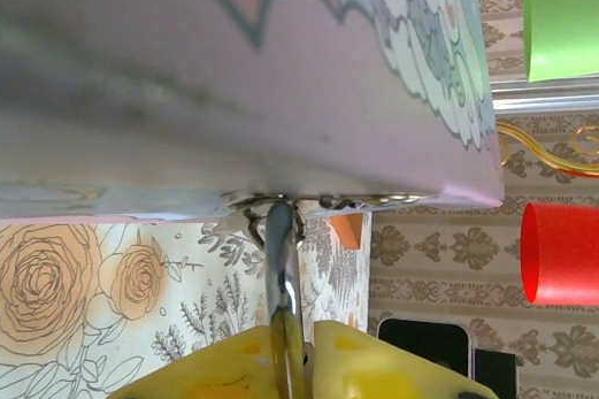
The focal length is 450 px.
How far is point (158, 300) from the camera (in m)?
0.169
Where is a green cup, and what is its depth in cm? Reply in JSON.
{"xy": [592, 13], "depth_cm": 28.5}
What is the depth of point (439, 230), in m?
0.734
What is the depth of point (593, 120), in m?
0.717
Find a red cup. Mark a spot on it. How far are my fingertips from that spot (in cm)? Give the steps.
Where the fingertips would meet: at (300, 344), depth ≈ 9.4 cm
Red cup: at (586, 254), depth ≈ 33.5 cm
Ahead = object depth − fingertip depth = 33.5 − 9.4 = 24.1 cm
Right of the fingertips ≈ 22.1 cm
Down from the fingertips ≈ 2.2 cm
Straight-line distance = √(ahead² + right² + down²) = √(24.1² + 22.1² + 2.2²) = 32.8 cm
